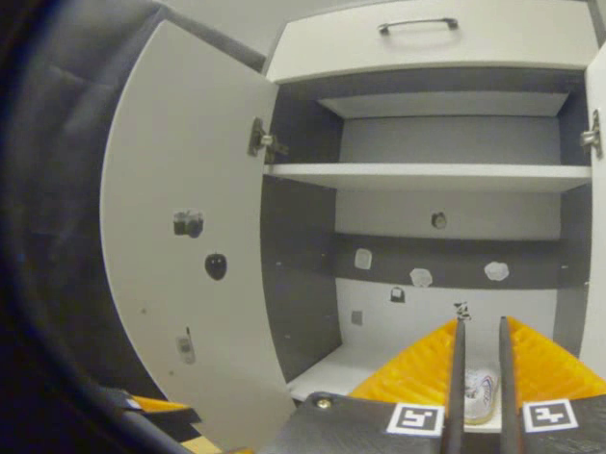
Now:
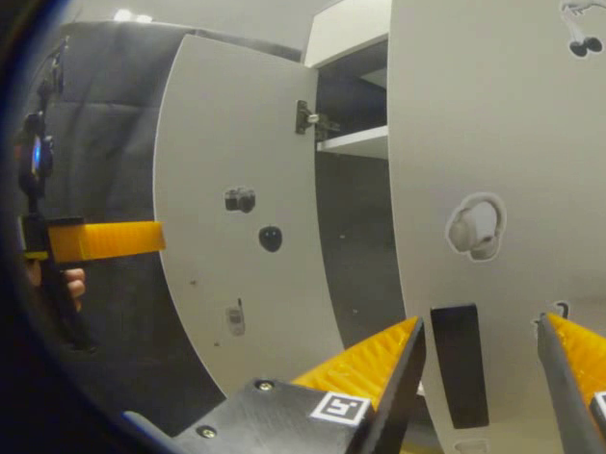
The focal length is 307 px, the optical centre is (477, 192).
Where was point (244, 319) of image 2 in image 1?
[193, 348]
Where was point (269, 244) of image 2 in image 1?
[214, 272]
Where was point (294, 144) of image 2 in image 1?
[245, 165]
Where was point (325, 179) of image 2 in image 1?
[269, 204]
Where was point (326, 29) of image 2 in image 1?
[301, 42]
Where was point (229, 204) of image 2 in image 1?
[178, 228]
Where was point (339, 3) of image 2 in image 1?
[318, 16]
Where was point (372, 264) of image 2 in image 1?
[303, 290]
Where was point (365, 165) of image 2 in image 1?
[305, 191]
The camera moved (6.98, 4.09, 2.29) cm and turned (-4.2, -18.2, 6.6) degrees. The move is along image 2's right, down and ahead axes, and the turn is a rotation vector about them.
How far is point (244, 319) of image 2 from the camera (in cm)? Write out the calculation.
In image 1: (193, 348)
Lens distortion: too large to triangulate
Estimated depth ≈ 28.4 cm
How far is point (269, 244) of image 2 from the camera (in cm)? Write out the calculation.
In image 1: (214, 272)
Lens distortion: too large to triangulate
Estimated depth ≈ 34.7 cm
